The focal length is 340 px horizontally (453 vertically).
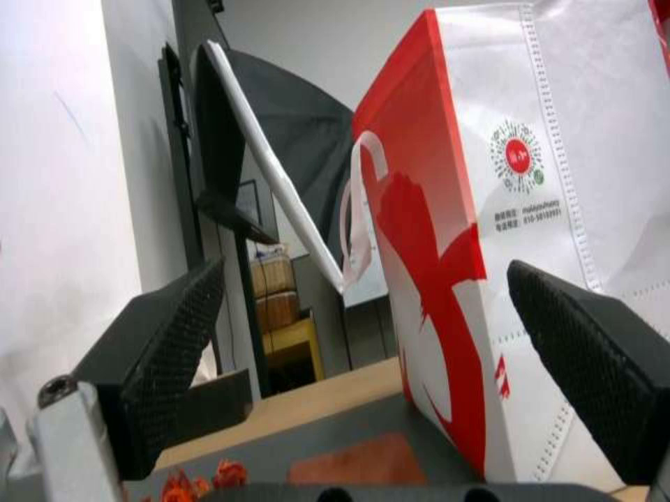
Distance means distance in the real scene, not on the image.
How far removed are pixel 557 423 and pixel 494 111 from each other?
197 mm

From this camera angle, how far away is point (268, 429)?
0.656m

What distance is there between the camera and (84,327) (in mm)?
875

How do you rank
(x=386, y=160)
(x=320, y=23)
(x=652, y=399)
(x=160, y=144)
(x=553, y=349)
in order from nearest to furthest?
(x=652, y=399), (x=553, y=349), (x=386, y=160), (x=160, y=144), (x=320, y=23)

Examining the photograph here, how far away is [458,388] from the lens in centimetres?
32.3

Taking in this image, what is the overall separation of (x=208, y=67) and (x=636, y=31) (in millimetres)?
1025

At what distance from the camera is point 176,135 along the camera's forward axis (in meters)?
1.001

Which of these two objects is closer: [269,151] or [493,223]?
[493,223]

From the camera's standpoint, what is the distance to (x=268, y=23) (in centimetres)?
318.2

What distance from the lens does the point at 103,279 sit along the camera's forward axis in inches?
34.62

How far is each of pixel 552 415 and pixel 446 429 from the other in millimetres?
122

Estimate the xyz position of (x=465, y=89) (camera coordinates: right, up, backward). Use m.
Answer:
(0.102, 0.097, -0.267)

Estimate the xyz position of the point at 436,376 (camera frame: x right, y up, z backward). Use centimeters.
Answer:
(10.7, -10.0, -36.2)

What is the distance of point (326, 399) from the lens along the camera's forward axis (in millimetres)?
746

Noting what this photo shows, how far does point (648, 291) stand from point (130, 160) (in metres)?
1.071

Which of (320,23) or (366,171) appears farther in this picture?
(320,23)

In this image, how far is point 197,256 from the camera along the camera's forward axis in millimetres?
1001

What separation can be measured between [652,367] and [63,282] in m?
1.122

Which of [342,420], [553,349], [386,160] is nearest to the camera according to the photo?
[553,349]

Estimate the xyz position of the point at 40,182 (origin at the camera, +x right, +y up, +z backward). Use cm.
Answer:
(-77.4, 13.8, -87.6)

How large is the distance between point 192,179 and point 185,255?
1.028 ft

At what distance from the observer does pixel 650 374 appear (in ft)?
0.241

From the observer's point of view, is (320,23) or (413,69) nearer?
(413,69)
